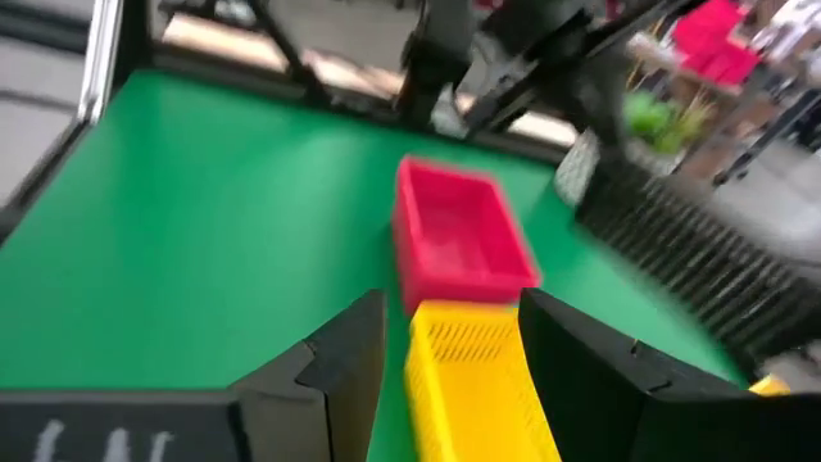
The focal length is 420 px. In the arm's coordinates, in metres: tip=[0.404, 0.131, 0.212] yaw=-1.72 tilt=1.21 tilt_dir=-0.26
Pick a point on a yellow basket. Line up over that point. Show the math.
Yellow basket: pixel (476, 372)
Spot straight below the gripper: below the image
Error right in the image ~ 0.100 m
Error up in the image ~ 0.107 m
Image right, in the arm's axes = (cos(yaw), sin(yaw)) = (cos(-1.72), sin(-1.72)) = (-0.149, -0.989)
Image up, in the arm's axes = (-sin(yaw), cos(yaw)) = (0.989, -0.149)
Move = error right * image right + error up * image up = 0.100 * (-0.149, -0.989) + 0.107 * (0.989, -0.149) = (0.091, -0.115) m
Target = tip + move = (0.404, 0.131) + (0.091, -0.115) = (0.495, 0.016) m
Distance to move = sqrt(0.091**2 + (-0.115)**2) = 0.147 m
Already lined up (within 0.02 m)? 0.147 >= 0.02, so no
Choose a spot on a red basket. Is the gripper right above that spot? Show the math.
Red basket: pixel (454, 244)
Spot straight below the gripper: below the image
Error right in the image ~ 0.091 m
Error up in the image ~ 0.254 m
Image right, in the arm's axes = (cos(yaw), sin(yaw)) = (cos(-1.72), sin(-1.72)) = (-0.149, -0.989)
Image up, in the arm's axes = (-sin(yaw), cos(yaw)) = (0.989, -0.149)
Move = error right * image right + error up * image up = 0.091 * (-0.149, -0.989) + 0.254 * (0.989, -0.149) = (0.238, -0.128) m
Target = tip + move = (0.404, 0.131) + (0.238, -0.128) = (0.642, 0.003) m
Distance to move = sqrt(0.238**2 + (-0.128)**2) = 0.270 m
Lined up (within 0.02 m)? 0.270 >= 0.02, so no
